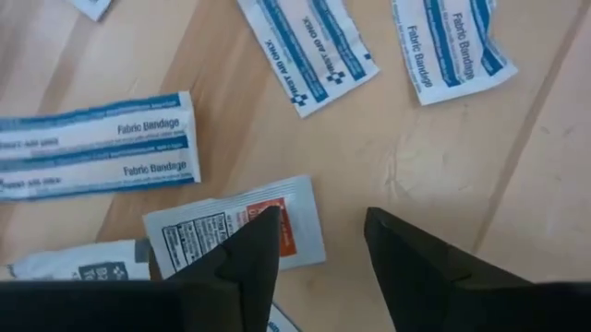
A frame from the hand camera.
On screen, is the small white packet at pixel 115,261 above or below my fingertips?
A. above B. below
B
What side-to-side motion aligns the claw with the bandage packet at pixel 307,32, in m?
Left 0.006 meters
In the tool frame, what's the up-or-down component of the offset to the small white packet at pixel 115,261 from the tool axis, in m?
Down 0.018 meters
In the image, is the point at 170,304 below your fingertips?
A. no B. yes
B
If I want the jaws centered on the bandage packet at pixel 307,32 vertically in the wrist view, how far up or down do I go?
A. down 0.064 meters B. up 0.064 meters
B
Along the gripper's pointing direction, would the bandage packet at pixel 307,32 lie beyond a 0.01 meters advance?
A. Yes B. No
A
